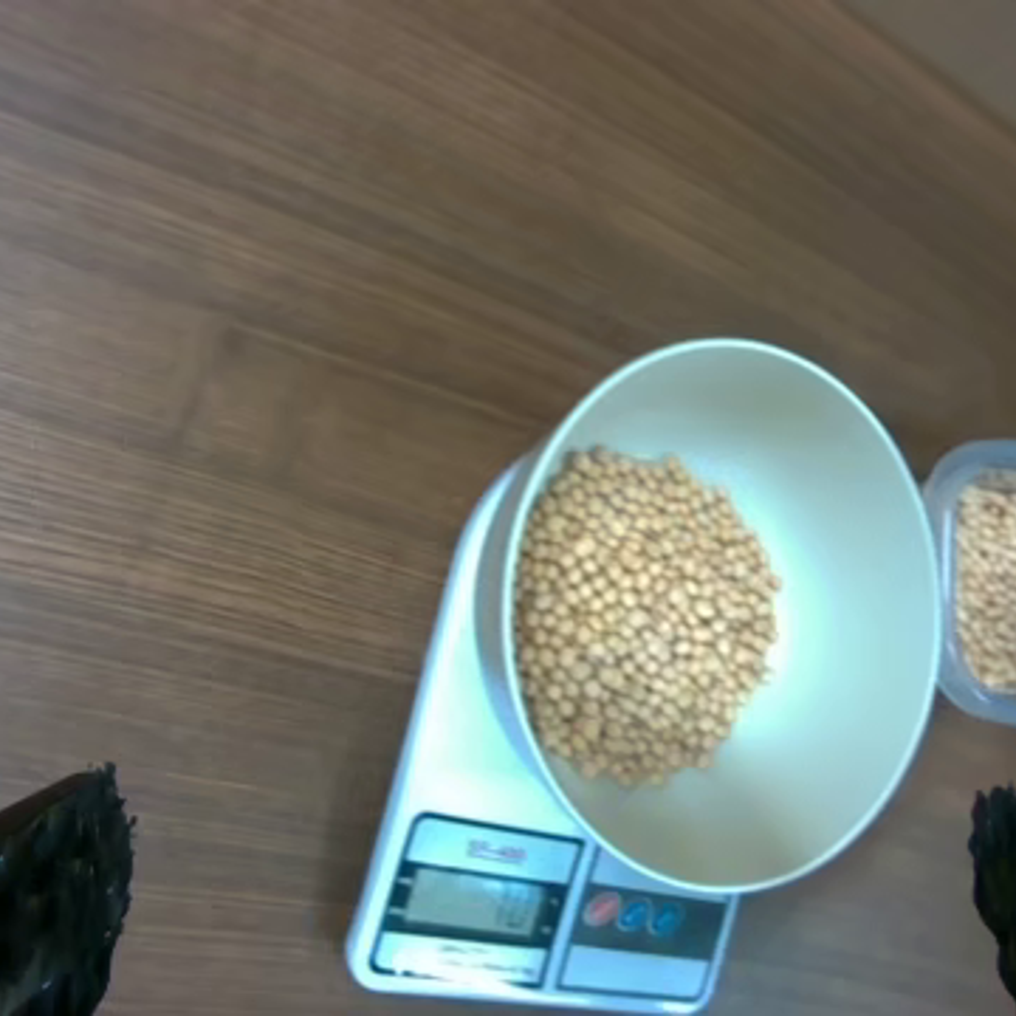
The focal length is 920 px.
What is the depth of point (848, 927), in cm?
41.8
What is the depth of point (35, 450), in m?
0.284
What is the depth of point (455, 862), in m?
0.315
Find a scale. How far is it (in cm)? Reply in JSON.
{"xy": [506, 915], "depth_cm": 32.4}
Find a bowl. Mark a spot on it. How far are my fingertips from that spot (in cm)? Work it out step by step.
Where the fingertips would meet: pixel (566, 835), depth: about 9.5 cm
Bowl: pixel (726, 404), depth: about 32.5 cm
Forward = object depth - fingertip depth = 32.5 - 9.5 = 23.0 cm
Right of the fingertips: about 5.4 cm
Down from the fingertips: about -7.1 cm
Total distance = sqrt(forward^2 + right^2 + down^2) = sqrt(23.0^2 + 5.4^2 + (-7.1)^2) = 24.7 cm
